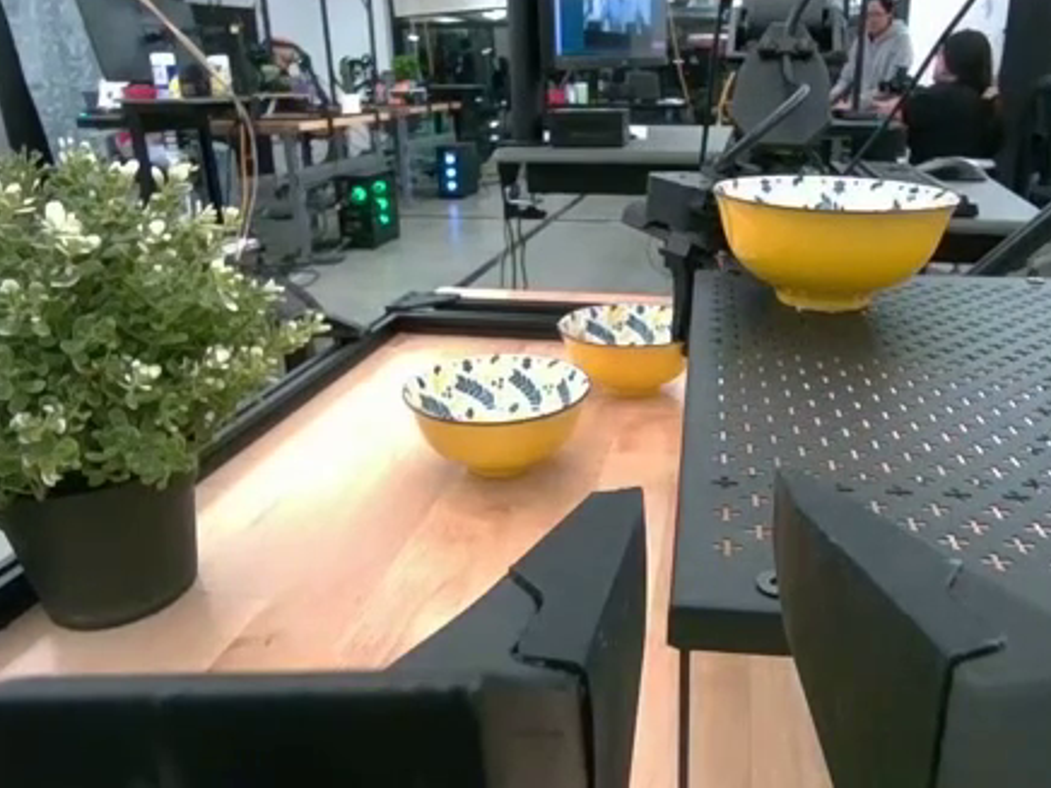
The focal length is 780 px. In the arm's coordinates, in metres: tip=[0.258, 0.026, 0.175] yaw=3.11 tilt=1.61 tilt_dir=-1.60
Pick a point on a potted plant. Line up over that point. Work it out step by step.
Potted plant: pixel (68, 340)
Where the gripper would land: below the image
Error right in the image ≈ -0.221 m
Error up in the image ≈ 0.178 m
Image right, in the arm's axes = (cos(yaw), sin(yaw)) = (cos(3.11), sin(3.11)) = (-1.000, 0.032)
Image up, in the arm's axes = (-sin(yaw), cos(yaw)) = (-0.032, -1.000)
Move = error right · image right + error up · image up = -0.221 · (-1.000, 0.032) + 0.178 · (-0.032, -1.000) = (0.215, -0.185) m
New position = tip + move = (0.258, 0.026) + (0.215, -0.185) = (0.473, -0.159) m
Distance to move = √(0.215² + (-0.185)²) = 0.284 m
Already lined up (within 0.02 m)? 0.284 ≥ 0.02, so no
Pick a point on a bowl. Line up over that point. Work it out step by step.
Bowl: pixel (832, 237)
Where the gripper would land: below the image
Error right in the image ≈ 0.086 m
Error up in the image ≈ 0.279 m
Image right, in the arm's axes = (cos(yaw), sin(yaw)) = (cos(3.11), sin(3.11)) = (-1.000, 0.032)
Image up, in the arm's axes = (-sin(yaw), cos(yaw)) = (-0.032, -1.000)
Move = error right · image right + error up · image up = 0.086 · (-1.000, 0.032) + 0.279 · (-0.032, -1.000) = (-0.095, -0.276) m
New position = tip + move = (0.258, 0.026) + (-0.095, -0.276) = (0.163, -0.250) m
Distance to move = √((-0.095)² + (-0.276)²) = 0.292 m
Already lined up (within 0.02 m)? 0.292 ≥ 0.02, so no
